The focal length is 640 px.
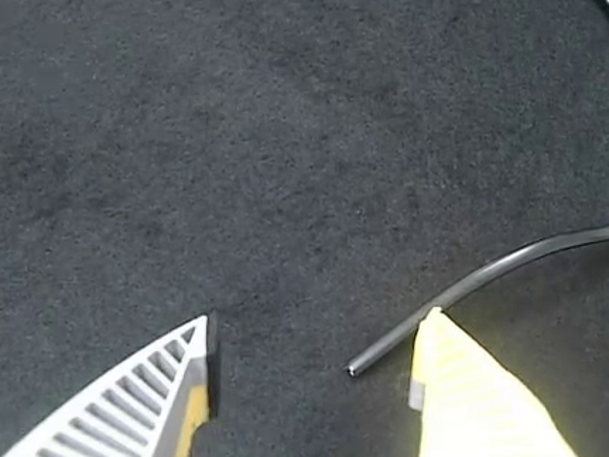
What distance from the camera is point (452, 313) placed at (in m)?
0.211

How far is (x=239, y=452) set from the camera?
0.185 m

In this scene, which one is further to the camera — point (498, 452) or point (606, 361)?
point (606, 361)

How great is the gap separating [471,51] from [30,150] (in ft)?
0.564

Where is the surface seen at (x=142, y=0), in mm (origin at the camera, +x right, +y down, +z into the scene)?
(-65, -91, 252)

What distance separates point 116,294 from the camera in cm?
19.9

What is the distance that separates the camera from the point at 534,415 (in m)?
0.096

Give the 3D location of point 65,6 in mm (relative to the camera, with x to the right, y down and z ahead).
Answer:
(-94, -88, 246)

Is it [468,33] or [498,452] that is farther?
[468,33]

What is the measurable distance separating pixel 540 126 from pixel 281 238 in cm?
10.9

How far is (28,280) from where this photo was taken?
0.649 feet

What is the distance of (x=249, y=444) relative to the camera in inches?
7.31

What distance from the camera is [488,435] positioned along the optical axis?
0.302 ft

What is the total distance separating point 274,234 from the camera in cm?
21.5

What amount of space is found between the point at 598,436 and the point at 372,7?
0.174m

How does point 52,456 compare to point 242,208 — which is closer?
point 52,456

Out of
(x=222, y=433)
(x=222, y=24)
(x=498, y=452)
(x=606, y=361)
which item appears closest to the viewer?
(x=498, y=452)

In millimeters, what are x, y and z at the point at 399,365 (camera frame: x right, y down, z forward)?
(29, 42, 201)

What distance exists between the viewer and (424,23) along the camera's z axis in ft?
0.866

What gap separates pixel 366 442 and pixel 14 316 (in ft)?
0.369

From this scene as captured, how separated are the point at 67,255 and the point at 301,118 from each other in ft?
0.317

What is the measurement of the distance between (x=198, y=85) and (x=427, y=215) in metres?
0.096

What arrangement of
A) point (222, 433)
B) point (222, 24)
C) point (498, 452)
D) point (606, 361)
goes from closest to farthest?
point (498, 452) < point (222, 433) < point (606, 361) < point (222, 24)
